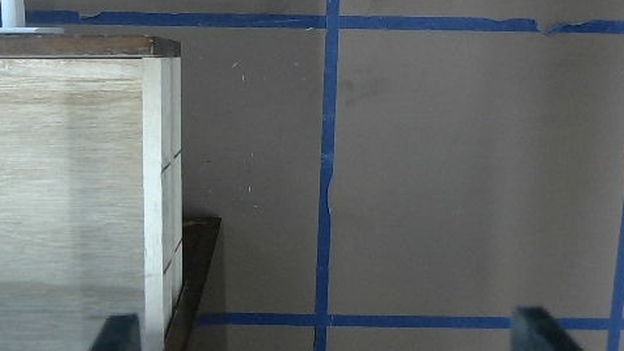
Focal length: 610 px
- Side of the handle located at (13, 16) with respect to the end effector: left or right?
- Left
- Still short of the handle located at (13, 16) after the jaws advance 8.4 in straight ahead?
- No
